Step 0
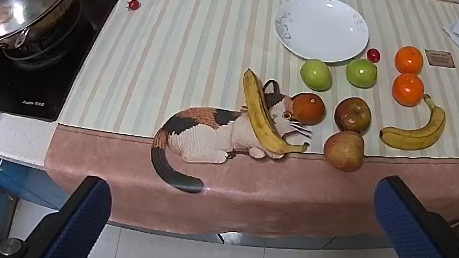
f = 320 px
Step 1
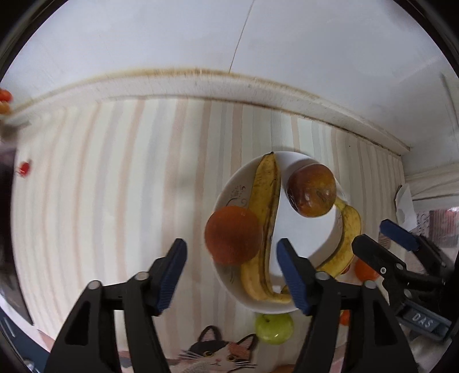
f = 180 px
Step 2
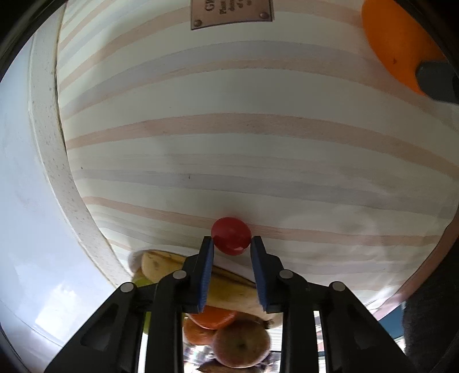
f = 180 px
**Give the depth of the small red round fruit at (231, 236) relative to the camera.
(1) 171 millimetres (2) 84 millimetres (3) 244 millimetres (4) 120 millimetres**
(4) 120 millimetres

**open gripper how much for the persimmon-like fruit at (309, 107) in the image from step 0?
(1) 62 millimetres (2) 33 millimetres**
(1) 62 millimetres

